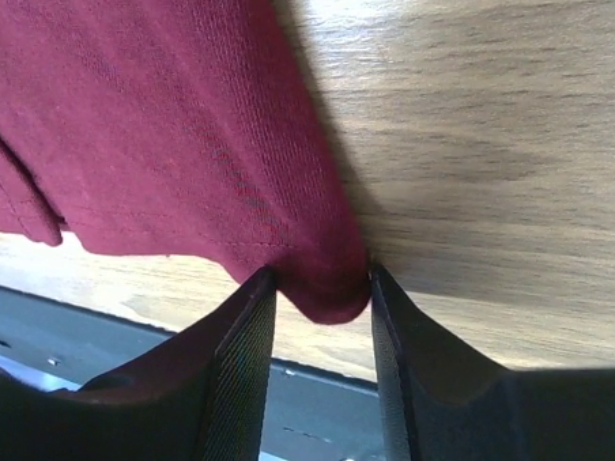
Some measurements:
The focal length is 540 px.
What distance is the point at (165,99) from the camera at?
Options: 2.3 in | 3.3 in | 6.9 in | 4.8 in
4.8 in

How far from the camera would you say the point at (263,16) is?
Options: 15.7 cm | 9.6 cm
9.6 cm

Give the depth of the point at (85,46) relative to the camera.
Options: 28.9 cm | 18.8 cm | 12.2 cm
12.2 cm

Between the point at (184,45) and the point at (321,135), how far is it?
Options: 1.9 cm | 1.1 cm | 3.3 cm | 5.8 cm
3.3 cm

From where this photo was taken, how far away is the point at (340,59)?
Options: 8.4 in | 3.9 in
3.9 in

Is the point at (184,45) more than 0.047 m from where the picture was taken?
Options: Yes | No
Yes

